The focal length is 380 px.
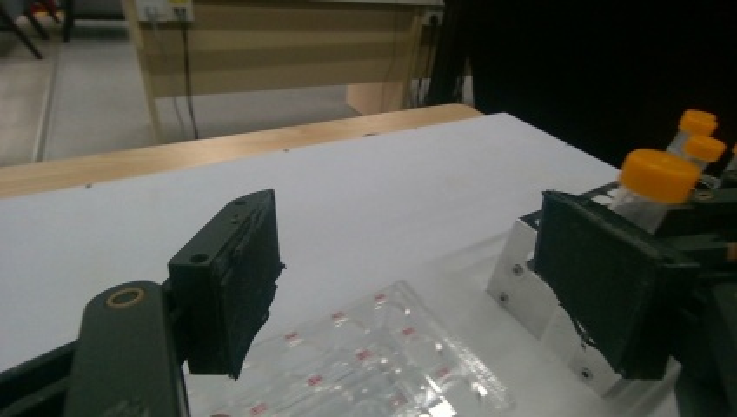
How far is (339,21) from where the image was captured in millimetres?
1584

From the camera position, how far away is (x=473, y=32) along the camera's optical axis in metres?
1.492

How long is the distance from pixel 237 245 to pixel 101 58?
3.514 meters

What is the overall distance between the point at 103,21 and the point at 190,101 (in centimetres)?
329.3

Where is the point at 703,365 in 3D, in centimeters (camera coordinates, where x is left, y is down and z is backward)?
(-5.5, 2.6, -6.1)

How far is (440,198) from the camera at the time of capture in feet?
1.332

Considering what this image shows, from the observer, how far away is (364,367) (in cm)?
16.3

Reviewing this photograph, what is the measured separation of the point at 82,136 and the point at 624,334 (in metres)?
2.285

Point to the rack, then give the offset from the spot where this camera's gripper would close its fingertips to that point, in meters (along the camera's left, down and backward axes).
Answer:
(374, 365), offset (0.007, 0.067, -0.053)

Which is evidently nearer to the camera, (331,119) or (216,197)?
(216,197)

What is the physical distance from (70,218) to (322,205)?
21.5 centimetres

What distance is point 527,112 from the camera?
132.7cm

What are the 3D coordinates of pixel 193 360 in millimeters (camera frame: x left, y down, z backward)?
(33, 29, -72)

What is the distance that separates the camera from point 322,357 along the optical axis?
0.165 m

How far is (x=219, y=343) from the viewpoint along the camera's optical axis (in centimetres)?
7.0

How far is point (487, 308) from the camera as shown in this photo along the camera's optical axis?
0.287 metres

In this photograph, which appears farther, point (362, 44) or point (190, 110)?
point (362, 44)

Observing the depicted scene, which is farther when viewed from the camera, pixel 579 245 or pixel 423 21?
pixel 423 21
